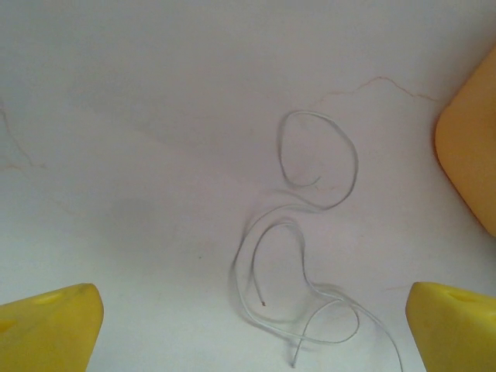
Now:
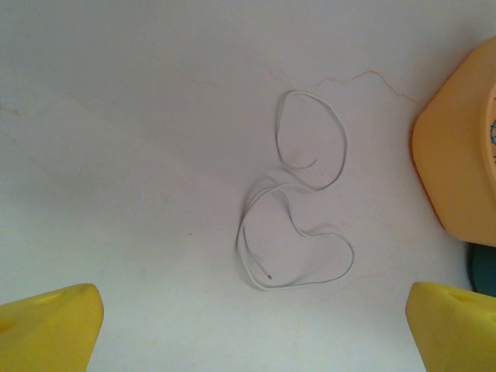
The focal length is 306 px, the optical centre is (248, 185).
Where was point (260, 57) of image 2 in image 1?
[256, 85]
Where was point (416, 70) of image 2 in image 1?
[434, 67]
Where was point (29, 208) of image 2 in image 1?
[58, 246]
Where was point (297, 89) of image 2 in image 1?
[297, 109]
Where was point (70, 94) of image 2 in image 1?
[85, 146]
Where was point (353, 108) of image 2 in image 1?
[361, 117]
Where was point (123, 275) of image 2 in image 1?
[141, 299]
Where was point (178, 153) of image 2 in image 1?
[184, 185]
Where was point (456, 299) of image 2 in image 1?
on the gripper
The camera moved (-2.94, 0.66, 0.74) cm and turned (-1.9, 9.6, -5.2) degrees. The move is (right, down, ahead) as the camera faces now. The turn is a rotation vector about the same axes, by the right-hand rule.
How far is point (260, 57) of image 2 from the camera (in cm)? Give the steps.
In image 1: (256, 85)
Lens distortion: small
With the camera's turn undone = (256, 85) rotated by (1.9, -9.6, 5.2) degrees = (214, 72)
Shift in x = 214 - 260 = -46 px
Pixels from centre = 214 - 248 = -34 px
Depth = (focal length * move right - pixels from centre * move ahead) / shift = (306 * (-2.94) - (-34) * 0.74) / (-46) = (-899.64 - (-25.16)) / (-46) = -874.48 / (-46) = 19.0 cm
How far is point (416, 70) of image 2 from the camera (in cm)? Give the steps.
In image 1: (434, 67)
Lens distortion: small
With the camera's turn undone = (434, 67) rotated by (1.9, -9.6, 5.2) degrees = (381, 80)
Shift in x = 381 - 416 = -35 px
Pixels from centre = 381 - 248 = 133 px
Depth = (focal length * move right - pixels from centre * move ahead) / shift = (306 * (-2.94) - 133 * 0.74) / (-35) = (-899.64 - 98.42) / (-35) = -998.06 / (-35) = 28.5 cm
